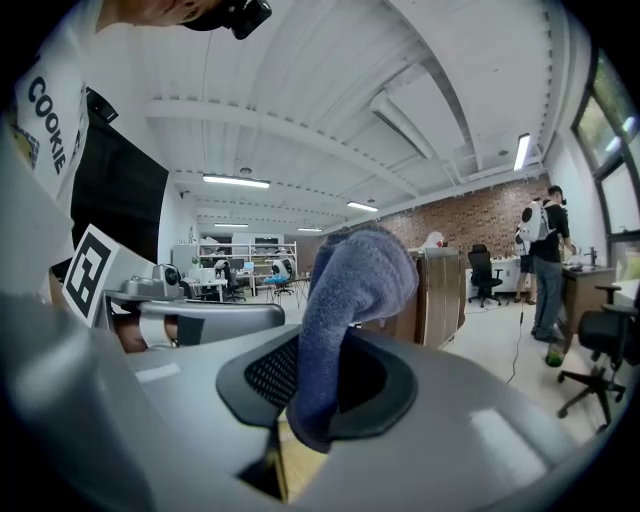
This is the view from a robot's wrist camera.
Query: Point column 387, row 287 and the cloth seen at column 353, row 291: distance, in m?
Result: around 0.03 m
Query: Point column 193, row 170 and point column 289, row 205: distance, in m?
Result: around 2.81 m
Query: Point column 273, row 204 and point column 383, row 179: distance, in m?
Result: around 3.19 m
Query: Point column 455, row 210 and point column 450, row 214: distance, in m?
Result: around 0.16 m
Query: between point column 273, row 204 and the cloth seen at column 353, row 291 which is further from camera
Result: point column 273, row 204
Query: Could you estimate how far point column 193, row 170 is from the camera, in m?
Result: around 2.25 m
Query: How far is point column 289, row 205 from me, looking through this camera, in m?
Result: around 4.59 m
